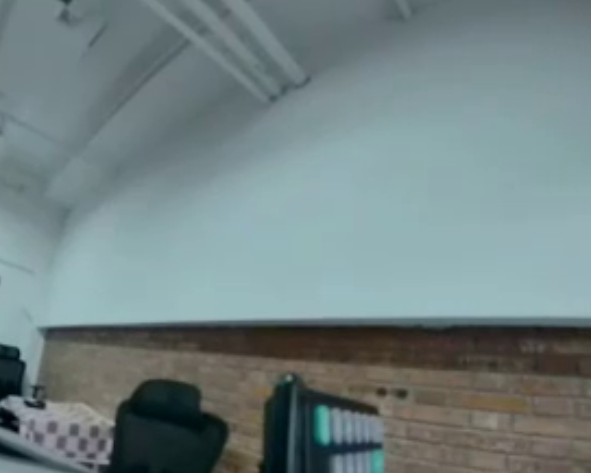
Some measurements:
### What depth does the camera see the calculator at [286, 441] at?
Close to 8.8 cm.

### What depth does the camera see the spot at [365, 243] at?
Close to 110.6 cm.

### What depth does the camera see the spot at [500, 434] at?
Close to 69.8 cm.

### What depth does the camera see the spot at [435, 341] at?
Close to 94.0 cm.

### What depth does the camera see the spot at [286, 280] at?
Close to 122.3 cm.

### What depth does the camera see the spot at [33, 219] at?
Close to 355.2 cm.

